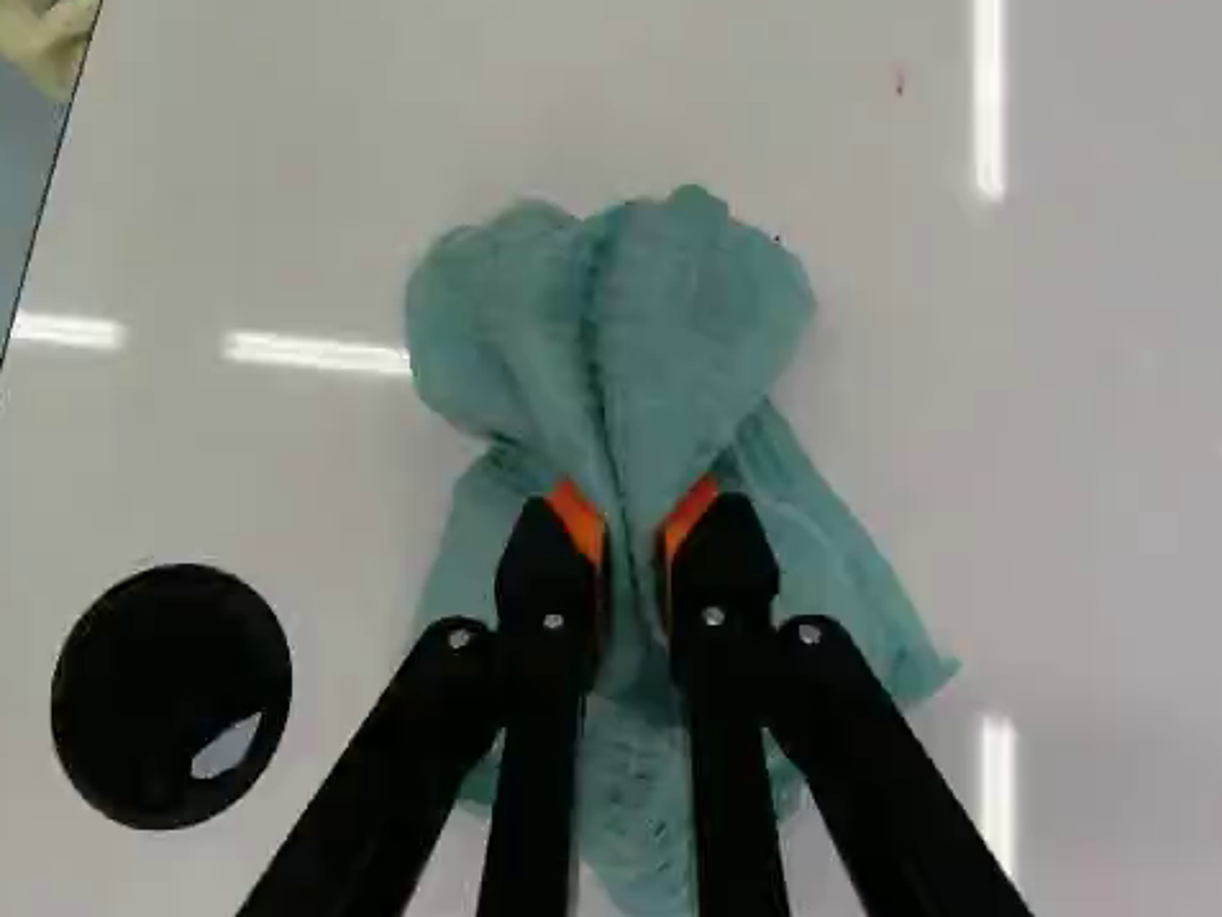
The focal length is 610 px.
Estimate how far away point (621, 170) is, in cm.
25.8
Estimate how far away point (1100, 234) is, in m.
0.250
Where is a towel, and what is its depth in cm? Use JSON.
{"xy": [669, 326], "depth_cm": 18.4}
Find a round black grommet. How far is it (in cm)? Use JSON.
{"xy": [172, 697], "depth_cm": 21.5}
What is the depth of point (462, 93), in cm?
26.5
